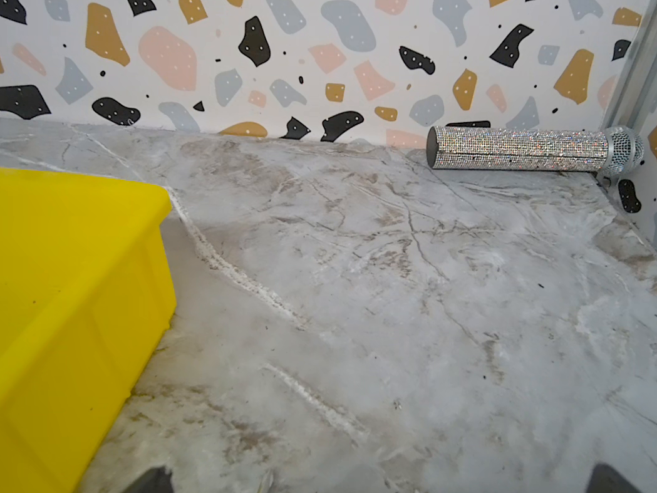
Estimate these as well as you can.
distance camera point x=372, y=328
A) 7.3 cm
B) 13.8 cm
C) 26.1 cm
C
Distance of point x=302, y=10 relative to point x=446, y=393?
A) 37.3 cm
B) 69.4 cm
A
Which object lies further away from the lens, point x=446, y=393 or point x=274, y=83?
A) point x=274, y=83
B) point x=446, y=393
A
Camera distance of point x=654, y=225?
A) 24.1 cm
B) 40.9 cm
C) 14.3 cm
D) 8.4 cm
B
Say the depth of point x=302, y=10.
A) 25.4 cm
B) 124.8 cm
C) 43.1 cm
D) 73.3 cm
C
In this picture, how far from the camera is point x=86, y=83?
A) 11.1 cm
B) 48.9 cm
C) 23.3 cm
B
